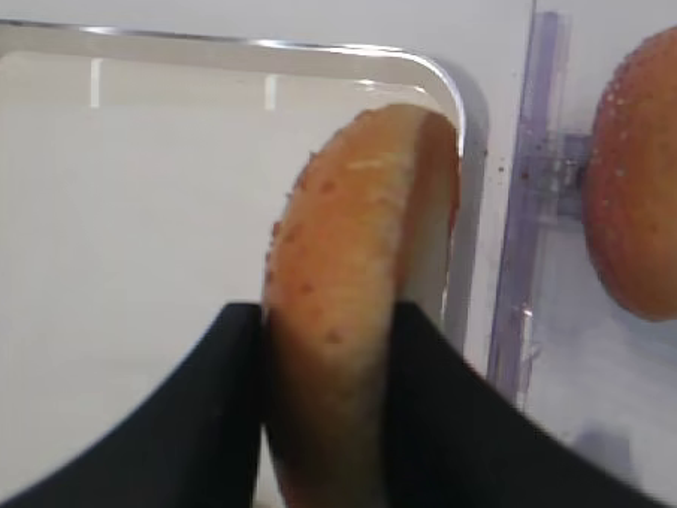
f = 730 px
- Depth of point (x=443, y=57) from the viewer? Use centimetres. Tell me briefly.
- Roughly 30 cm.
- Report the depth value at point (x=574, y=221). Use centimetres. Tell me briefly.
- Close to 29 cm.
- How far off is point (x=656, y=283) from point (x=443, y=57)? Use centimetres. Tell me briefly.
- Around 14 cm.
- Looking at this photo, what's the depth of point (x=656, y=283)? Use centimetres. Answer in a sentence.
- The depth is 21 cm.
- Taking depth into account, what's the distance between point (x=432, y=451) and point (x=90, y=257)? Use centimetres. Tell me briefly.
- approx 30 cm
